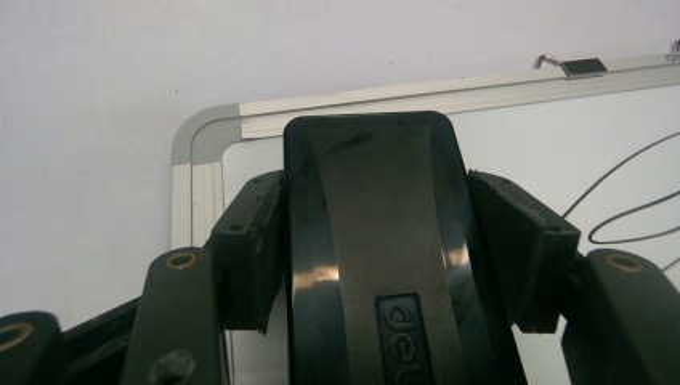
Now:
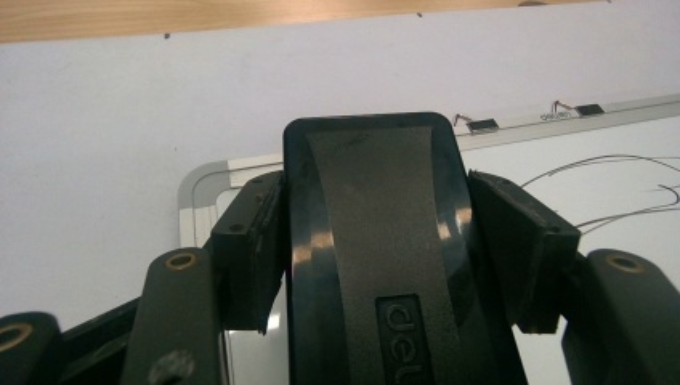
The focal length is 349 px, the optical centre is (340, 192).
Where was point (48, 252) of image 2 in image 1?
[10, 215]
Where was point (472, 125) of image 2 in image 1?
[565, 67]
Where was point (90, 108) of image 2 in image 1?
[73, 37]
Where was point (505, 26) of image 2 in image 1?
out of view
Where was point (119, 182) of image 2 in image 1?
[103, 129]
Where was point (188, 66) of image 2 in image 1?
out of view
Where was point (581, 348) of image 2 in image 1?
on the gripper
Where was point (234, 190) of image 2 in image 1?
[246, 143]
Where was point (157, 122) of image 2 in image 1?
[154, 57]
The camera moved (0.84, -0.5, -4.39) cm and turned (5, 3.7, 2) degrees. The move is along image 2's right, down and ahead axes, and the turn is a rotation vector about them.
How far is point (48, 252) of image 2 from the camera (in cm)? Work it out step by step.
Match in image 1: (10, 215)
Lens distortion: small
Without the rotation = (10, 215) rotated by (-5, -3.7, -2) degrees = (-38, 261)
Disparity in x = -38 - 48 = -86 px
Pixels from centre = -38 - 340 = -378 px
Depth = (focal length * move right - pixels from centre * move ahead) / disparity = (349 * 0.84 - (-378) * (-4.39)) / (-86) = (293.16 - 1659.42) / (-86) = -1366.26 / (-86) = 15.9 cm
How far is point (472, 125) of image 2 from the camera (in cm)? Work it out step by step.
Match in image 1: (565, 67)
Lens distortion: small
Without the rotation = (565, 67) rotated by (-5, -3.7, -2) degrees = (525, 98)
Disparity in x = 525 - 472 = 53 px
Pixels from centre = 525 - 340 = 185 px
Depth = (focal length * move right - pixels from centre * move ahead) / disparity = (349 * 0.84 - 185 * (-4.39)) / 53 = (293.16 - (-812.15)) / 53 = 1105.31 / 53 = 20.9 cm
